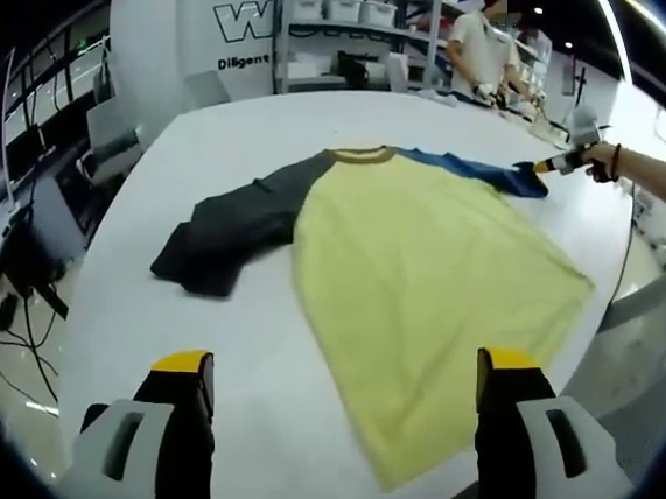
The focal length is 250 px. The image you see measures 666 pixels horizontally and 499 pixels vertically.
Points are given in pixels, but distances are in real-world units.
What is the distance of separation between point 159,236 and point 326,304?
9.07 inches

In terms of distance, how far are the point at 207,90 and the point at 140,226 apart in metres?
1.787

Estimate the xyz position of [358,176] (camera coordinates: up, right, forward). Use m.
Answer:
(0.107, 0.037, 0.351)

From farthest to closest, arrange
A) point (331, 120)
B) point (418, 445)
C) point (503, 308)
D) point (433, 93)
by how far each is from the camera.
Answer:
point (433, 93) > point (331, 120) > point (503, 308) > point (418, 445)

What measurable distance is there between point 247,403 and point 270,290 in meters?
0.101

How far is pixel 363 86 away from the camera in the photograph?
6.112ft

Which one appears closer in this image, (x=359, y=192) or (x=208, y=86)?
(x=359, y=192)

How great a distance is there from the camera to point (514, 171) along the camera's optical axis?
39.3cm

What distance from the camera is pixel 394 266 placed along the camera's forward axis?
233 millimetres

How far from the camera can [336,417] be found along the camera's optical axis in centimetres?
13.9

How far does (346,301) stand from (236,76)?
2659 mm

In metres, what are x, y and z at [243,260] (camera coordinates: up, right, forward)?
(-0.011, -0.090, 0.236)

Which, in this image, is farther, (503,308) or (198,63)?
(198,63)

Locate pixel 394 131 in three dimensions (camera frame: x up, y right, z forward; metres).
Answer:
(0.288, 0.149, 0.541)

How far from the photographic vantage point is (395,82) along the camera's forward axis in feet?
6.169

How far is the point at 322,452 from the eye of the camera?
0.394 ft

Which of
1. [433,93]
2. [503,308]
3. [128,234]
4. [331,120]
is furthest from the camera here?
[433,93]

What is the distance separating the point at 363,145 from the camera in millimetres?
456

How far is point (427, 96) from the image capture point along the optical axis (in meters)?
1.028

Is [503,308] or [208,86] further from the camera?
[208,86]

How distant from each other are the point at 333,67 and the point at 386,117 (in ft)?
6.429

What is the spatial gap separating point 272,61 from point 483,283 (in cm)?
273.0

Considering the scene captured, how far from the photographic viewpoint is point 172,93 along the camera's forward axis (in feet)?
5.064
